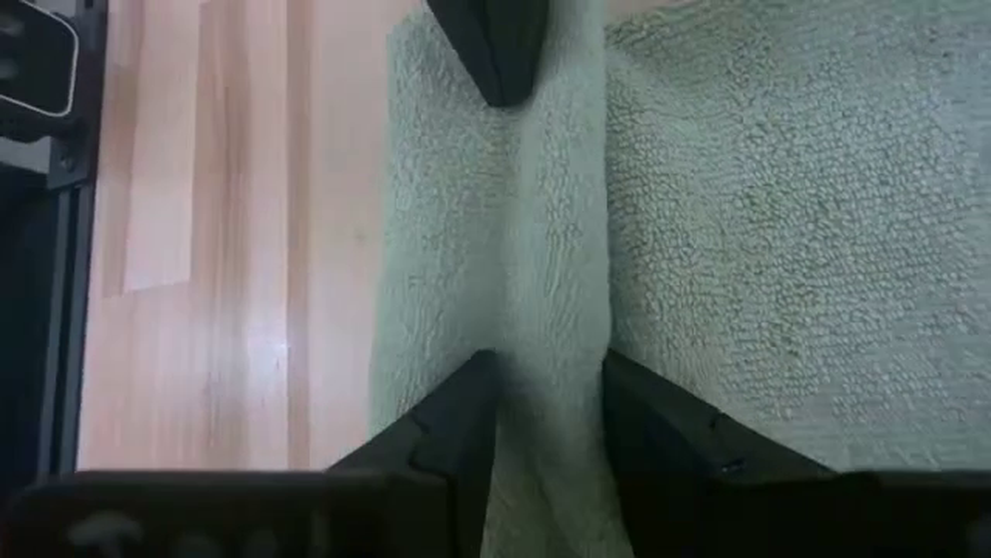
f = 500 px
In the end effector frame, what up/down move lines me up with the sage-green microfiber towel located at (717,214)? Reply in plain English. Seen from the wrist camera, the sage-green microfiber towel sits off the gripper axis vertically, at 3.0 cm up.
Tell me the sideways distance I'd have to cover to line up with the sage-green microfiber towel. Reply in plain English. In the left-right direction, the sage-green microfiber towel is displaced from the claw by 4.0 cm right.
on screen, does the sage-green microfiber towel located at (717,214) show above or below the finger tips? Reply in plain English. In the image, the sage-green microfiber towel located at (717,214) is above the finger tips.
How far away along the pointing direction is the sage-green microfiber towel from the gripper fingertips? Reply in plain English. Along the gripper's pointing direction, the sage-green microfiber towel lies ahead of the fingertips by 1.6 cm.
